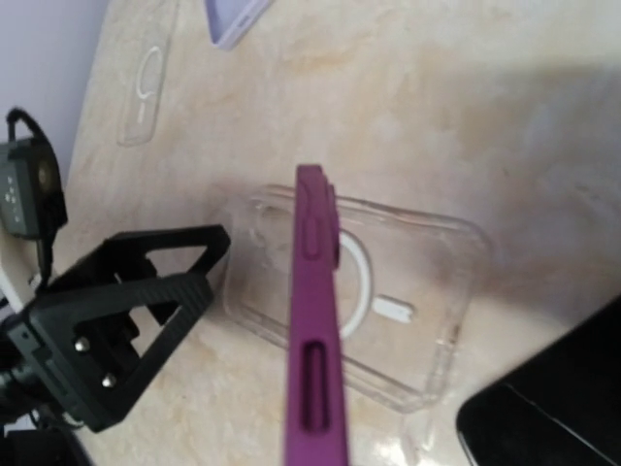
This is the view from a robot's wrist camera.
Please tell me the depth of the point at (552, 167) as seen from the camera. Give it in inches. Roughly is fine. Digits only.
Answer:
7
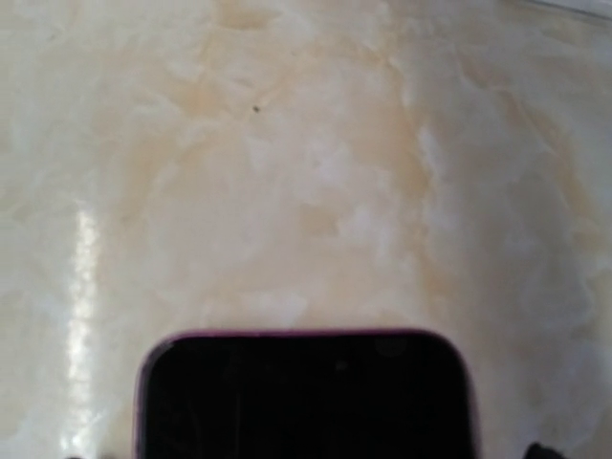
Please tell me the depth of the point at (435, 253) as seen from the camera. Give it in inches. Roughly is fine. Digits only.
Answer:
5
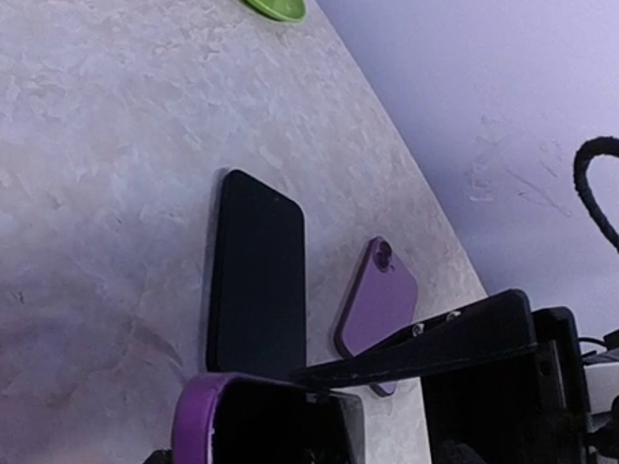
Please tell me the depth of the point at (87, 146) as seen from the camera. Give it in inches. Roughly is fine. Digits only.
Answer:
10
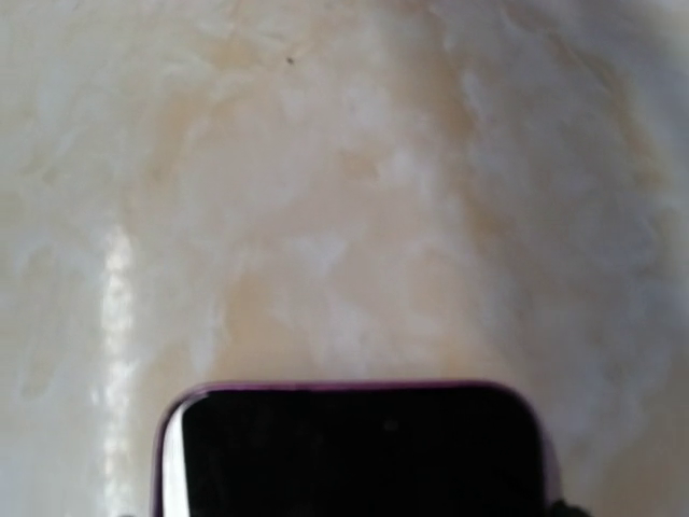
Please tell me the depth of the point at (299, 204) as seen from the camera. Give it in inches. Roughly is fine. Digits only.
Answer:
5
